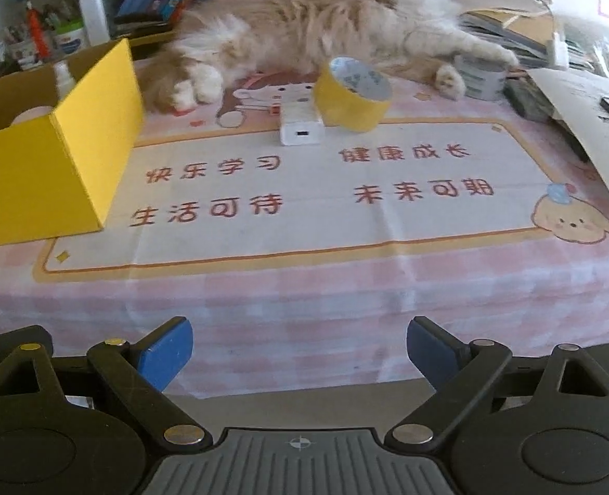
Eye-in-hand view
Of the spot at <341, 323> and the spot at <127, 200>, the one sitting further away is the spot at <127, 200>.
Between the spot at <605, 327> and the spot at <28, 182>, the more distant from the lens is the spot at <605, 327>.
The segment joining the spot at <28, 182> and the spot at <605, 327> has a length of 56.1 centimeters.
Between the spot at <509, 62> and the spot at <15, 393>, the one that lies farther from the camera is the spot at <509, 62>.
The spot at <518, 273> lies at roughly 26.1 centimeters from the camera.
